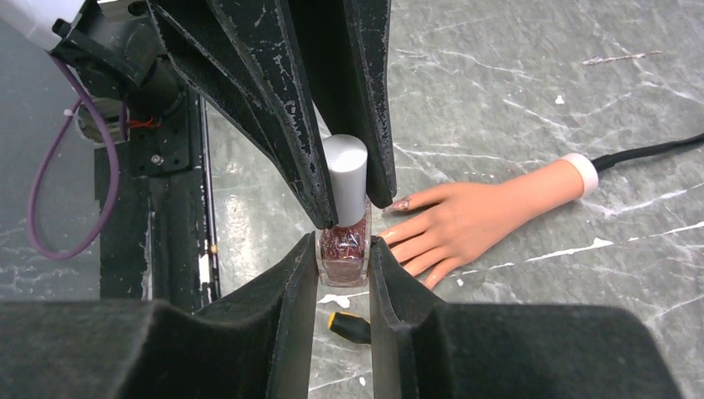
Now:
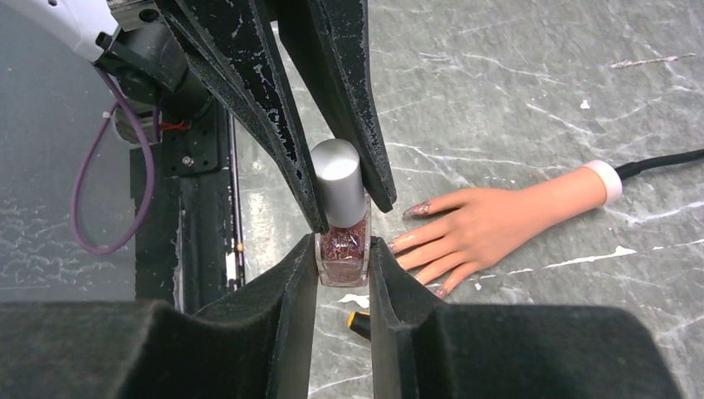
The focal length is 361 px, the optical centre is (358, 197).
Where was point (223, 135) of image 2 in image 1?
[195, 133]
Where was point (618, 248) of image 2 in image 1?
[596, 240]
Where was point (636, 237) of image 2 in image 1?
[612, 229]
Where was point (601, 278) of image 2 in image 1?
[580, 270]
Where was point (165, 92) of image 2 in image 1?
[131, 86]
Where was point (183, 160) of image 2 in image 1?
[152, 158]
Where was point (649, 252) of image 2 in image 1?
[625, 243]
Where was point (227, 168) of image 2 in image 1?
[200, 167]
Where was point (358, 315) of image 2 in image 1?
[338, 315]
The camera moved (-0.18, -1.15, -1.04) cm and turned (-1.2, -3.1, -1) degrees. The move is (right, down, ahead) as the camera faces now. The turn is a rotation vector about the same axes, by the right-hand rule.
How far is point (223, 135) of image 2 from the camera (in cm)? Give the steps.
Same point in image 1: (195, 133)
Lens distortion: small
With the camera's turn undone = (195, 133) rotated by (1.2, 3.1, 1) degrees = (219, 124)
Parallax in y = 124 − 135 = -11 px
Pixels from centre = 124 − 197 = -73 px
Depth = (focal length × move down − pixels from centre × move ahead) ÷ parallax = (361 × (-1.15) − (-73) × (-1.04)) ÷ (-11) = (-415.15 − 75.92) ÷ (-11) = -491.07 ÷ (-11) = 44.6 cm
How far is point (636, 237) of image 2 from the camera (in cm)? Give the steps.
Same point in image 1: (612, 229)
Lens distortion: small
With the camera's turn undone = (612, 229) rotated by (1.2, 3.1, 1) degrees = (641, 227)
Parallax in y = 227 − 237 = -10 px
Pixels from centre = 227 − 197 = 30 px
Depth = (focal length × move down − pixels from centre × move ahead) ÷ parallax = (361 × (-1.15) − 30 × (-1.04)) ÷ (-10) = (-415.15 − (-31.2)) ÷ (-10) = -383.95 ÷ (-10) = 38.4 cm
